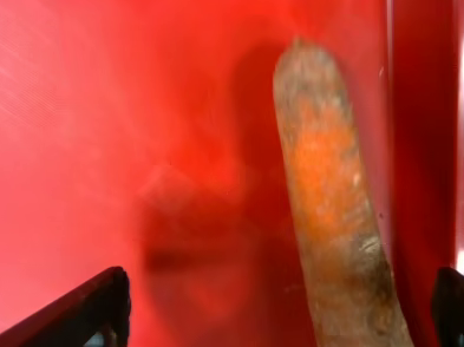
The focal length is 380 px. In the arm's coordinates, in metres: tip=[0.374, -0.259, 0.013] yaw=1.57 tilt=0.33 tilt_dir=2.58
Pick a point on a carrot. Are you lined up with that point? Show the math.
Carrot: at (337, 233)
Spot straight below the gripper: (269, 256)
Offset right in the image ≈ 0.014 m
Offset up in the image ≈ 0.015 m
Image right, in the arm's axes = (cos(yaw), sin(yaw)) = (cos(1.57), sin(1.57)) = (0.001, 1.000)
Image up, in the arm's axes = (-sin(yaw), cos(yaw)) = (-1.000, 0.001)
Move = offset right × image right + offset up × image up = 0.014 × (0.001, 1.000) + 0.015 × (-1.000, 0.001) = (-0.015, 0.014) m
Goal = tip + move = (0.374, -0.259) + (-0.015, 0.014) = (0.359, -0.245) m
Length of the move = √((-0.015)² + 0.014²) = 0.021 m
Lined up (within 0.02 m)? 0.021 ≥ 0.02, so no
